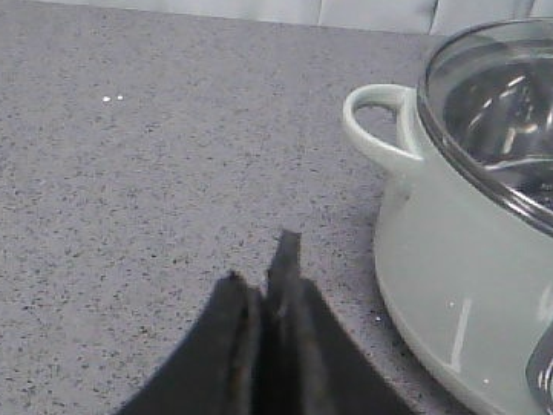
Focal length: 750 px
[request] With the spot at <281, 406> as zero, what's the depth of the spot at <495, 388>?
[reply] ~24.2 centimeters
[request] the depth at the spot at <529, 348>?
[reply] ~32.1 centimeters
[request] Is the spot at <426, 46> out past 30 centimeters from the camera? Reply YES or NO.
[reply] YES
